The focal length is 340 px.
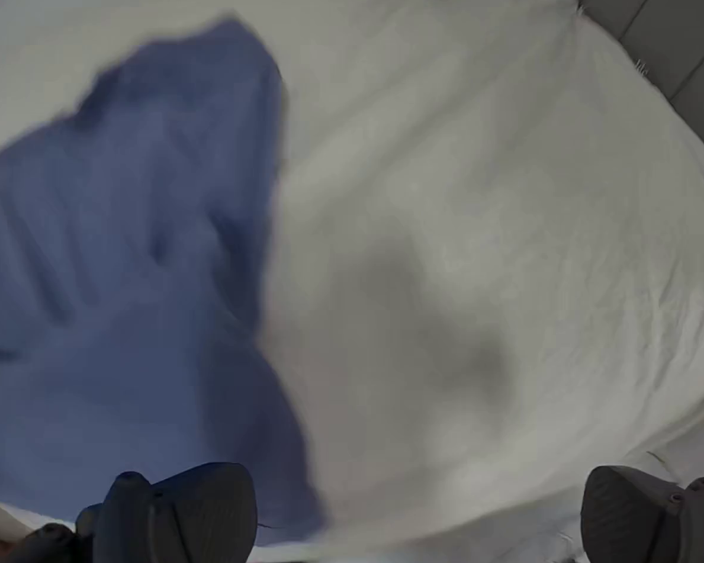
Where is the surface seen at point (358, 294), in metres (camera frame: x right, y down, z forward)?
(0.004, 0.007, 0.191)

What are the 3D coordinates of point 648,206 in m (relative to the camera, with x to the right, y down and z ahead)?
(0.252, -0.074, 0.210)

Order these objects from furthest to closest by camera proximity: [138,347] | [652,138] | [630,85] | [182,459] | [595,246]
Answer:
[630,85] > [652,138] > [595,246] > [138,347] > [182,459]

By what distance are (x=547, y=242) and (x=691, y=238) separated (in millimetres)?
175

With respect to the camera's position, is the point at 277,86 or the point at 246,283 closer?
the point at 246,283

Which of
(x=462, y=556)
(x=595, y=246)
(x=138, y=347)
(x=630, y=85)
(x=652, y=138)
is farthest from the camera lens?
(x=462, y=556)

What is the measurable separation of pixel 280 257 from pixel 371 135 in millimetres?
115

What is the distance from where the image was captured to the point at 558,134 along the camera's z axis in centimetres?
24.1

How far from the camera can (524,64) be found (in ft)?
0.947

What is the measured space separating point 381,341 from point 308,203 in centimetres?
10.0

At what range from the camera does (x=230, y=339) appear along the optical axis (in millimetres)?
177

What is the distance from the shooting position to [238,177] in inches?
8.74

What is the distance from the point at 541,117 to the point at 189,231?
0.979 feet

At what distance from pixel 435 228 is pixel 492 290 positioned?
2.10 inches

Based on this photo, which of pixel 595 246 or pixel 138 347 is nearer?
pixel 138 347

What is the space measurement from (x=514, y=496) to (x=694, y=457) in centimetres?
91.5

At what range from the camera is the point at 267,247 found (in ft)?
0.667

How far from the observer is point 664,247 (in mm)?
196

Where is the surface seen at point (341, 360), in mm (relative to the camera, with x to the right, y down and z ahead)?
(-6, 42, 179)

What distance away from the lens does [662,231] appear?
20.1 centimetres

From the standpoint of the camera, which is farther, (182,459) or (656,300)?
(656,300)

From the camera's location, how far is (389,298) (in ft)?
0.625

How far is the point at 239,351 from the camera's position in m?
0.176
